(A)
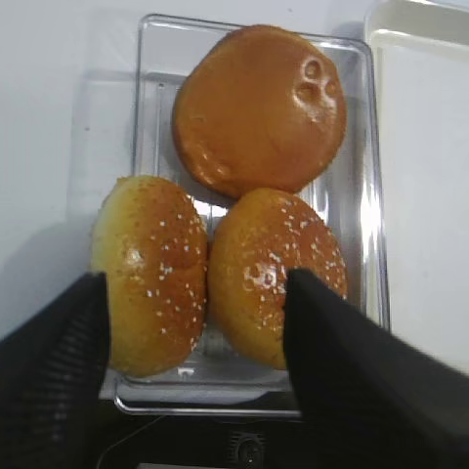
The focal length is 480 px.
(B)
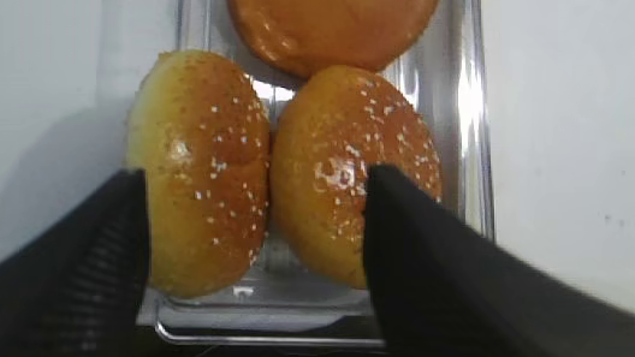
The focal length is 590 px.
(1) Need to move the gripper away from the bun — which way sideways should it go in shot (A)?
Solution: Right
